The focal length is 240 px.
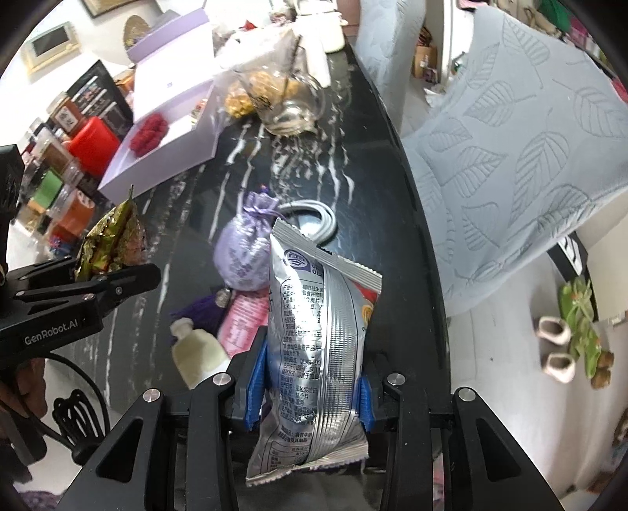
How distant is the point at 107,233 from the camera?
11.2 centimetres

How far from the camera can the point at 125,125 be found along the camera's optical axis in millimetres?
388

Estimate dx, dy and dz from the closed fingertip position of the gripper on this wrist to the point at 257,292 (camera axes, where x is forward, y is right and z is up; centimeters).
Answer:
(6.6, -4.3, 1.7)

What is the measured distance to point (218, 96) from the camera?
332 mm

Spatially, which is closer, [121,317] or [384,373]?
[384,373]

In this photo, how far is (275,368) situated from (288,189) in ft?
0.669

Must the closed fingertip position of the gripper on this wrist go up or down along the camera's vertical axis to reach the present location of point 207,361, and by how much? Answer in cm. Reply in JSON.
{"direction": "down", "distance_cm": 3.9}

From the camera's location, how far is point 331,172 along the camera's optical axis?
246 millimetres

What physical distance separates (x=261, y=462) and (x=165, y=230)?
28.7 centimetres

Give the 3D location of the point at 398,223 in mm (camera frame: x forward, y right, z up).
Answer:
(208, 82, 41)

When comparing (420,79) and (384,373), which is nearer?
(384,373)

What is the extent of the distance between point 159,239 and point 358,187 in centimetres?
24.9

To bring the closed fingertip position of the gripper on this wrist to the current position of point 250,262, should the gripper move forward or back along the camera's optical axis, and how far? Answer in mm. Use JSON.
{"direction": "forward", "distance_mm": 46}

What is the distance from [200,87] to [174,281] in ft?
1.340

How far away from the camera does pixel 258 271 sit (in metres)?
0.177

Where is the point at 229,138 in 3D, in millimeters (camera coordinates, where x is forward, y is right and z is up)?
(319, -122, 200)

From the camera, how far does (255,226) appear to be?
17.8 centimetres

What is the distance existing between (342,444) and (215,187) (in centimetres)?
29.4

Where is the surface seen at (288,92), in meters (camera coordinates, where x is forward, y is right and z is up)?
(0.224, -0.024, 0.201)

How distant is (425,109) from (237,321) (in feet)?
5.960

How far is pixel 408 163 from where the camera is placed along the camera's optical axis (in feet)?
0.782

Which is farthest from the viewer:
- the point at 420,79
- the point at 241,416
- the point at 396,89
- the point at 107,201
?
the point at 420,79

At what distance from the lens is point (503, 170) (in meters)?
0.266

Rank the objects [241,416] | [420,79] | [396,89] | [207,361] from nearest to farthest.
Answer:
[241,416], [207,361], [396,89], [420,79]

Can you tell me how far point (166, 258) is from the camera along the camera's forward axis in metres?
0.250

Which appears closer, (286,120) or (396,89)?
(286,120)

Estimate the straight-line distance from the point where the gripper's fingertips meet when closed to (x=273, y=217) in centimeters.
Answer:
9.9
